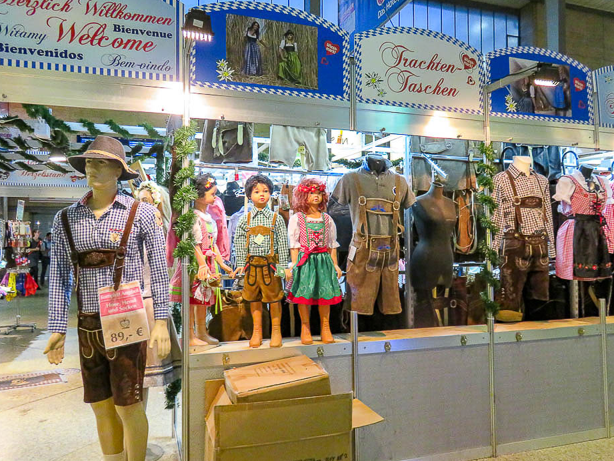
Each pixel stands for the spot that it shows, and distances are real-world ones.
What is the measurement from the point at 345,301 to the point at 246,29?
2031mm

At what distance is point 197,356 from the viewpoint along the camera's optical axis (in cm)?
304

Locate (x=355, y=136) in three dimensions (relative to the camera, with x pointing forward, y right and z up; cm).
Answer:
(472, 46, 89)

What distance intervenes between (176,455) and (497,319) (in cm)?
271

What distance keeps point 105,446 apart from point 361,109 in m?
2.72

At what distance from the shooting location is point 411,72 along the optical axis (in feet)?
12.5

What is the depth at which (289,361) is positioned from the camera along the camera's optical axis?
3.07 metres

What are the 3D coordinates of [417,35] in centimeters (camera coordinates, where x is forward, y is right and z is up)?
(386, 86, 151)

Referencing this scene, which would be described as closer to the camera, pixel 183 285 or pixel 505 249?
pixel 183 285

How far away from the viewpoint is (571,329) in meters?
3.95

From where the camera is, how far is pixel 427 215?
13.0 feet

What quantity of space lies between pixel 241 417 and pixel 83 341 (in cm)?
90

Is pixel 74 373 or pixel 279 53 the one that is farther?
pixel 74 373

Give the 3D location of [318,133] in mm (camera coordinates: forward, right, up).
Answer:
(3901, 89, 757)

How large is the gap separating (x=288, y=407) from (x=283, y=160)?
1963mm

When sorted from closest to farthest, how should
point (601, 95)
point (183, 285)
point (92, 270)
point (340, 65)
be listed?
point (92, 270), point (183, 285), point (340, 65), point (601, 95)

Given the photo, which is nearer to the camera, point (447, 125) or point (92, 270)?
point (92, 270)

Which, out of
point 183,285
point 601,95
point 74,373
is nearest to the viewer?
point 183,285

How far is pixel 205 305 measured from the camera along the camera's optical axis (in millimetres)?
3288

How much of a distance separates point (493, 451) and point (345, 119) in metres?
2.66

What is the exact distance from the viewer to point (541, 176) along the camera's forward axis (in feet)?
13.5

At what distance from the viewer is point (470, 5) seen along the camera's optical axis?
35.0ft

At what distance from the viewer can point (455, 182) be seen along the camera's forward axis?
4238 millimetres
